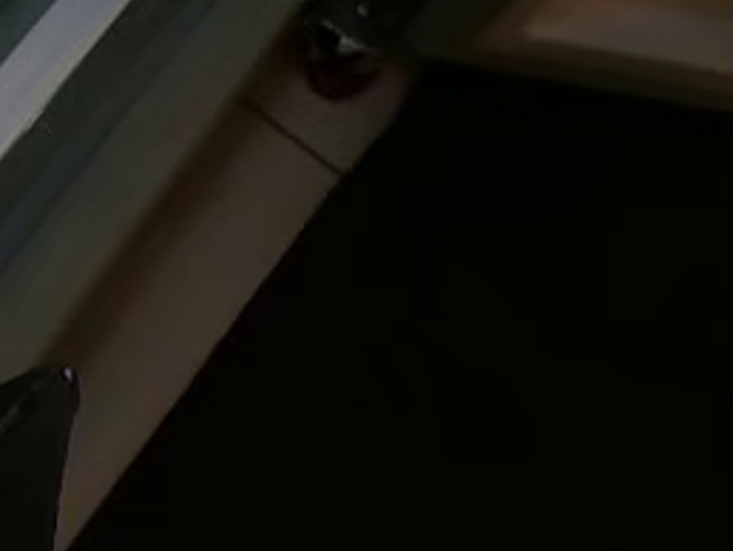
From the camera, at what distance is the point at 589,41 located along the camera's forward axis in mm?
529

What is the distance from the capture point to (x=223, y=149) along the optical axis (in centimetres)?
54.0

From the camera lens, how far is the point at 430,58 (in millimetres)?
546

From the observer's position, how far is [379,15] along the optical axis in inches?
21.49

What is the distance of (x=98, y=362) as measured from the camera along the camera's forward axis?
49.6 centimetres

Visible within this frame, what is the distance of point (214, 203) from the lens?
53.1 centimetres

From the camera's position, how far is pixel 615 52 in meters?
0.538

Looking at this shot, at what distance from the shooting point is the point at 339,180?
1.828ft

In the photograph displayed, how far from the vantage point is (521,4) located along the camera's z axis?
0.498 meters
